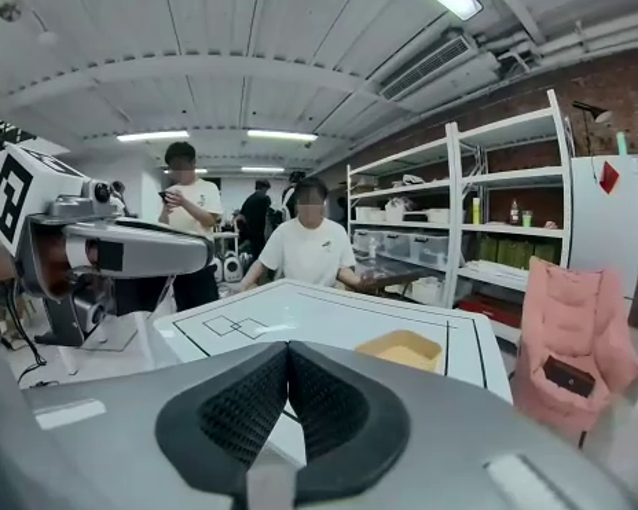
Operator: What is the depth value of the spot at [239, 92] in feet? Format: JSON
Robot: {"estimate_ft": 8.1}
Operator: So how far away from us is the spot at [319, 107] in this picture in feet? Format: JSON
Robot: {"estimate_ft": 10.3}
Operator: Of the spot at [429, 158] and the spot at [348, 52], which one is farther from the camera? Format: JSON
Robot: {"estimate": "spot at [429, 158]"}
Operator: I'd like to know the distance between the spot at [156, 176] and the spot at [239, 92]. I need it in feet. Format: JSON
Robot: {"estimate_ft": 14.5}
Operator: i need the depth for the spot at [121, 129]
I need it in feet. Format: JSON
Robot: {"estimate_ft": 8.5}
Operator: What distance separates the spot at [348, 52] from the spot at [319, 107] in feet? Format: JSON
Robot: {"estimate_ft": 4.7}
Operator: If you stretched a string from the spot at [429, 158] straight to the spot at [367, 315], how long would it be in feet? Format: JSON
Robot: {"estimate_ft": 9.4}
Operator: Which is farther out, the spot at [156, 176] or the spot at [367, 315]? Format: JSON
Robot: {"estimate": "spot at [156, 176]"}
